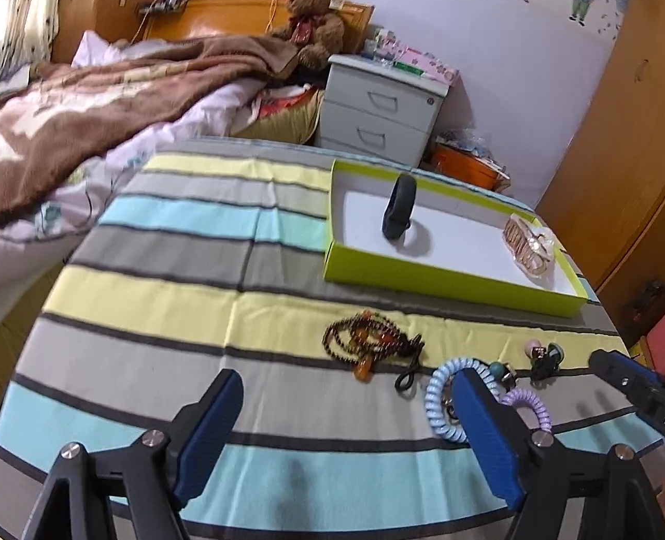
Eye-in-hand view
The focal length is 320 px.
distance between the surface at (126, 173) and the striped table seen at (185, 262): 34.0 cm
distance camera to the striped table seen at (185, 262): 22.2 cm
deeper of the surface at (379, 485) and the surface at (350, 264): the surface at (350, 264)
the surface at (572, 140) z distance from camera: 105.0 cm
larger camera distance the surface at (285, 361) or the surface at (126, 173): the surface at (126, 173)
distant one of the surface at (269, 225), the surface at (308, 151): the surface at (308, 151)
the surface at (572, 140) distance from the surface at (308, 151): 136.0 cm
